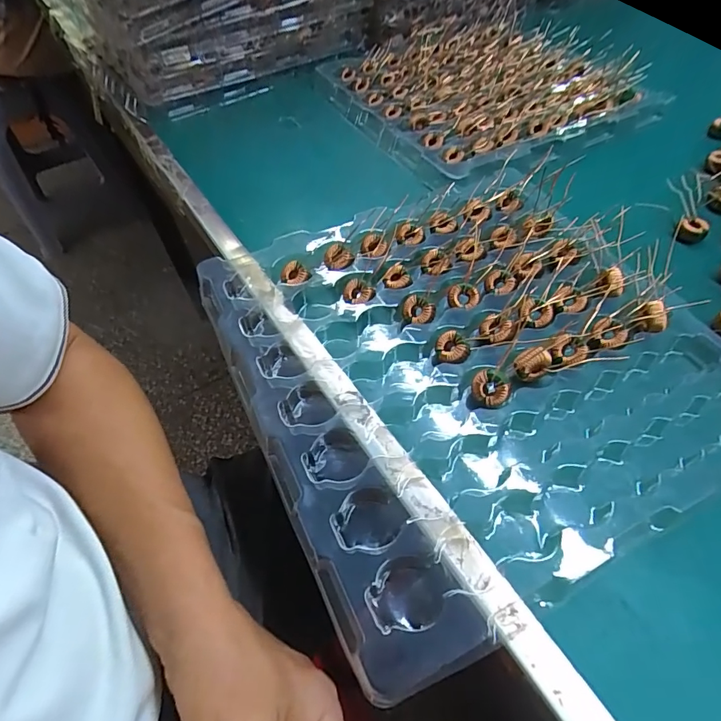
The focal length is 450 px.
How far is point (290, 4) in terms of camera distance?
533 millimetres

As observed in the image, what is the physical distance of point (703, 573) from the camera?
0.734 ft

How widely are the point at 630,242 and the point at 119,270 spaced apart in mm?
1456

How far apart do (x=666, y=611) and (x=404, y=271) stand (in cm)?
24.5

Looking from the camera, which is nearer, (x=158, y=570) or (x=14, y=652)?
(x=14, y=652)

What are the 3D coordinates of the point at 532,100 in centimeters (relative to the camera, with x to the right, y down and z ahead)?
(18.6, -28.1, 48.7)

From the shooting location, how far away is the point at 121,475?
293mm

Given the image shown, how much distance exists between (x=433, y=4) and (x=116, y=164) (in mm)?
981

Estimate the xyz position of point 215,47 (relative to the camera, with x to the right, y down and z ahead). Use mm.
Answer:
(-166, -358, 515)

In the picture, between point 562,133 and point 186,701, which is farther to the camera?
point 562,133

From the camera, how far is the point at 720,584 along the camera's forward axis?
22.2 centimetres

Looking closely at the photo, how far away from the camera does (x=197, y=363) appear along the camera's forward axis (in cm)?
120.5

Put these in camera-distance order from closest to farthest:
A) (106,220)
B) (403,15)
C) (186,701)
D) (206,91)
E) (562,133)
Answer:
(186,701)
(562,133)
(206,91)
(403,15)
(106,220)

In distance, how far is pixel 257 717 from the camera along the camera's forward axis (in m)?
0.23

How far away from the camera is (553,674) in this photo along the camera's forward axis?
19.6 centimetres

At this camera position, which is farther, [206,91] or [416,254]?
[206,91]

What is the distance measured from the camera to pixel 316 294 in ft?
1.08

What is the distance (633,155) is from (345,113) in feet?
1.03

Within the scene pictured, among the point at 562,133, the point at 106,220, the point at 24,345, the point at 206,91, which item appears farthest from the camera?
the point at 106,220

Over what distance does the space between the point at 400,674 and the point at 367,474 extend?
0.10 metres

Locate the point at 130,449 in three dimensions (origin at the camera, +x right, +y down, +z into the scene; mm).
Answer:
(-153, 59, 301)

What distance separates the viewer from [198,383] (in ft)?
3.88

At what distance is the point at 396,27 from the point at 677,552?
0.72 metres
